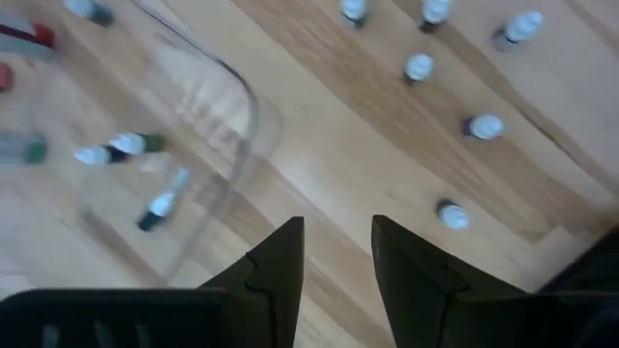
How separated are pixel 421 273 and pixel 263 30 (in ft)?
0.931

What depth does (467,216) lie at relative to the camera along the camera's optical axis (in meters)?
0.275

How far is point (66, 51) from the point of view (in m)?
0.326

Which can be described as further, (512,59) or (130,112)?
(130,112)

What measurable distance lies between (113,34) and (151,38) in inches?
1.68

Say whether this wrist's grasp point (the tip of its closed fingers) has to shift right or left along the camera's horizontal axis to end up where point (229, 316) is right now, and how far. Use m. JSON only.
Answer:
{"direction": "left", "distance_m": 0.020}

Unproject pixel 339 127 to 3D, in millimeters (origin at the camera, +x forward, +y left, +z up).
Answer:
(287, -25, 46)

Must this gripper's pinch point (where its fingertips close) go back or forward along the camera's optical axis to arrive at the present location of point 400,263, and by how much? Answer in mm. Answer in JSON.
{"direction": "back", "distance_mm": 31}

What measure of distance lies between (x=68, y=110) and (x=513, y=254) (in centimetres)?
46.4

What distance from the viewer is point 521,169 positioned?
26.5 centimetres

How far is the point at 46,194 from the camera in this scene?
1.141ft

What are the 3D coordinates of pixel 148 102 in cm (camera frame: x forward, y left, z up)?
(31.6, 16.6, 7.6)

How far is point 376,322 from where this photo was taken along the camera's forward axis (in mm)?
299

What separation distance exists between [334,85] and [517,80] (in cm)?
15.4

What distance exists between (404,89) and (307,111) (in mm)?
89

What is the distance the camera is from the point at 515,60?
257 mm

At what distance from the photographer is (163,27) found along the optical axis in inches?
12.05

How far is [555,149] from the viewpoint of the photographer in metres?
0.259

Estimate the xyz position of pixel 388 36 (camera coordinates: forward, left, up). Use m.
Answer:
(0.274, -0.067, 0.124)

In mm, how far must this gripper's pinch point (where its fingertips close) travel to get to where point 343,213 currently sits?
185

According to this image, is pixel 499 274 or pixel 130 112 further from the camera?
pixel 130 112

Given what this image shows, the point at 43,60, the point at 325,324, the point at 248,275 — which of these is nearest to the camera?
the point at 248,275

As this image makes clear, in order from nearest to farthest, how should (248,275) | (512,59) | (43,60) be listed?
(248,275) → (512,59) → (43,60)

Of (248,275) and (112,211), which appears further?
(112,211)

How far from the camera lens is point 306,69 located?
290mm

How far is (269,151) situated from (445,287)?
0.253 meters

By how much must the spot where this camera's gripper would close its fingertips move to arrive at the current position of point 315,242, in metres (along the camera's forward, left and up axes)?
(0.191, 0.007, -0.043)
